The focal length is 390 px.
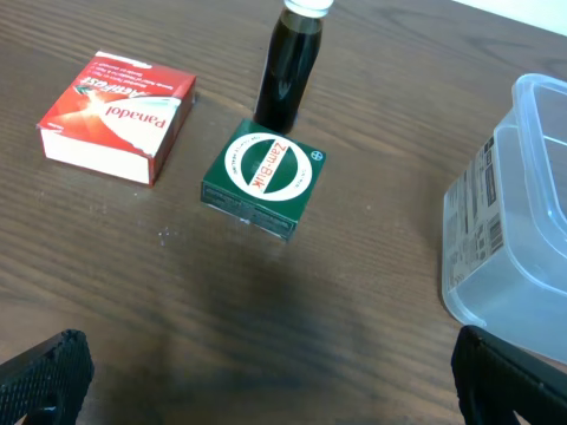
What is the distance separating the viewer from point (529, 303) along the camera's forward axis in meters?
0.203

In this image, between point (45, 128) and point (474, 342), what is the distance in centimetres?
23.8

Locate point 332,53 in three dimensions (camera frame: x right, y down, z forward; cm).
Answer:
(4.8, -15.7, 38.1)

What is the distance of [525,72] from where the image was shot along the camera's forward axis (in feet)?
1.477

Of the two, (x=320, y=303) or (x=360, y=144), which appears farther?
(x=360, y=144)

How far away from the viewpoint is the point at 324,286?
0.758ft

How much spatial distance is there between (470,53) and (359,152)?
24.9cm

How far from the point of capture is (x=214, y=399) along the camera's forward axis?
0.597ft

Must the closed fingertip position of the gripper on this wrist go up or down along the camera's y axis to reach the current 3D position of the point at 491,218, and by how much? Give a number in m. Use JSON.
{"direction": "up", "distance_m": 0.031}

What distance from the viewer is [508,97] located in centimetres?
40.9

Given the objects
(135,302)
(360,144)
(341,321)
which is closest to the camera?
(135,302)

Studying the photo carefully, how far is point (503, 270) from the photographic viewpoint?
192 mm

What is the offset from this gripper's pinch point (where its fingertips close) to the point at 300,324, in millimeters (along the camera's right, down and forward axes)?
(15, 28, 119)

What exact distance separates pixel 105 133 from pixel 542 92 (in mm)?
249

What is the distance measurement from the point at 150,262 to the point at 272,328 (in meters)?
0.077

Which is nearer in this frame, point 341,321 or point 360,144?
point 341,321

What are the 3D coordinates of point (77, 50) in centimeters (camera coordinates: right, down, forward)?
(-16.8, -13.2, 30.2)

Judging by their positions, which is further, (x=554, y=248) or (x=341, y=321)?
(x=341, y=321)

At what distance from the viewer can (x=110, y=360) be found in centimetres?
18.0

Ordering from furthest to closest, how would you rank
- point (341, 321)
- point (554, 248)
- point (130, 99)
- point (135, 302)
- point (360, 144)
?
point (360, 144) → point (130, 99) → point (341, 321) → point (135, 302) → point (554, 248)

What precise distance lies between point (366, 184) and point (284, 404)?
16.4 centimetres

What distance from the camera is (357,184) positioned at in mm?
285

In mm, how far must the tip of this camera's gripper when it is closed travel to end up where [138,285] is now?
132

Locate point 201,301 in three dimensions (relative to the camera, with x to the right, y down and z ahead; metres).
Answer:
(-0.045, 0.049, 0.208)

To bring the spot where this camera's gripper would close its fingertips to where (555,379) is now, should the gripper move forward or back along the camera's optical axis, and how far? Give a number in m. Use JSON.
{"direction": "back", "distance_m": 0.026}

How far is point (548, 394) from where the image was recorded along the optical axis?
6.7 cm

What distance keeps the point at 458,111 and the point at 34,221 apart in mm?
362
